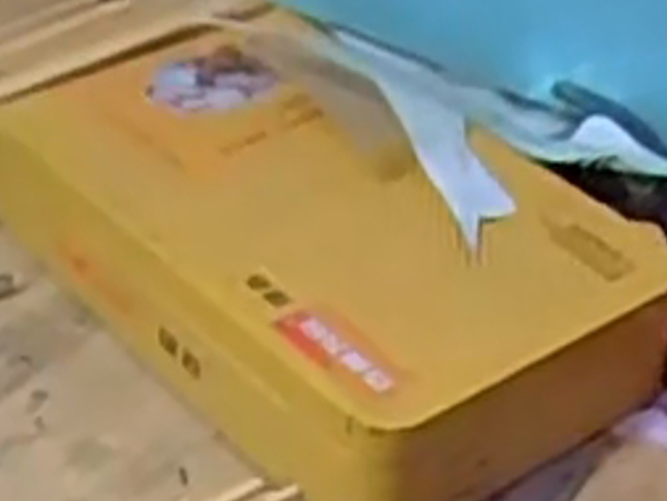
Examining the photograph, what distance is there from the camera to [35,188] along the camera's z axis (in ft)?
1.34

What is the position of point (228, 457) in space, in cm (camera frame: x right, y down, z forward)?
(-2.5, 4.8, 36.7)

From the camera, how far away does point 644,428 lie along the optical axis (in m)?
0.39

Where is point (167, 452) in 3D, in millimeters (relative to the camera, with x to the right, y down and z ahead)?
(-39, 47, 369)

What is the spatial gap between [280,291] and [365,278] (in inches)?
0.80

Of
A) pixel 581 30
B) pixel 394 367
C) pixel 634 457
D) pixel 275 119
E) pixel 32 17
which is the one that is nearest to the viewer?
pixel 394 367

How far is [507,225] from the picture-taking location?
38.4 cm

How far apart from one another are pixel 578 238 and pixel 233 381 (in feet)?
0.31

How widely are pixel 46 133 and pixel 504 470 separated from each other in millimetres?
145

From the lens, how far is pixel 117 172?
389 millimetres

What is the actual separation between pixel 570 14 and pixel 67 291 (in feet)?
0.57

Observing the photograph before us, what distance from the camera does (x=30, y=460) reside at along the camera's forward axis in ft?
1.20

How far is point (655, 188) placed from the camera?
0.43 m

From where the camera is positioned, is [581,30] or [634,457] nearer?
[634,457]

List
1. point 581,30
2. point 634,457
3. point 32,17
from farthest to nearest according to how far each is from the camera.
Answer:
point 32,17 > point 581,30 > point 634,457

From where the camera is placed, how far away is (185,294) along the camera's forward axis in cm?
36.3

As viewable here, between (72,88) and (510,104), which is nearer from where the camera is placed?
(72,88)

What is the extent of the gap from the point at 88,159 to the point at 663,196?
15.9cm

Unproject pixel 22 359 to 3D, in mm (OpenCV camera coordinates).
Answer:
(-77, 27, 389)

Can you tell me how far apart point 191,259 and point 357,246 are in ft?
0.13

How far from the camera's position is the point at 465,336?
34.7 cm

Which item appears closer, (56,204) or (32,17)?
(56,204)

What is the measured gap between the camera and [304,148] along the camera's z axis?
40.6 centimetres
